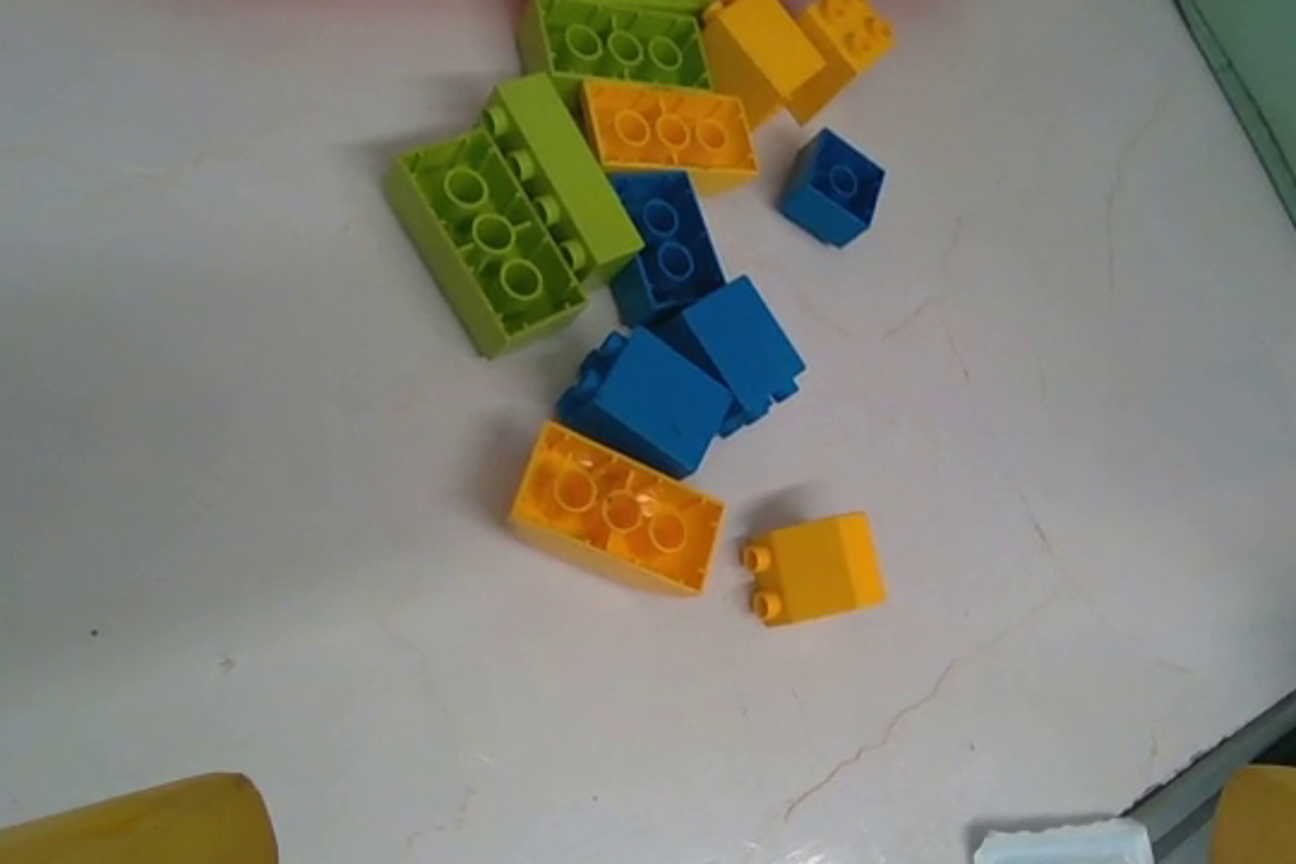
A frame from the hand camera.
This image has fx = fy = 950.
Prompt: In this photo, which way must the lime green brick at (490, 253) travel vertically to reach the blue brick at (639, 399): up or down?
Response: down

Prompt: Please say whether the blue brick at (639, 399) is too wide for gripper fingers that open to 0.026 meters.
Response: Yes.

